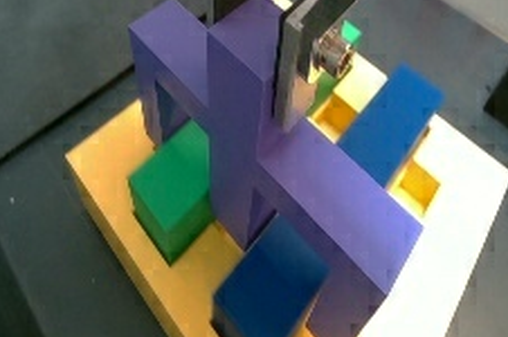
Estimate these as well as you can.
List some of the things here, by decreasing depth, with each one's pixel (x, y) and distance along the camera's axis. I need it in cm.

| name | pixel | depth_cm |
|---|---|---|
| blue block | [398, 113] | 24.0 |
| green block | [169, 194] | 19.7 |

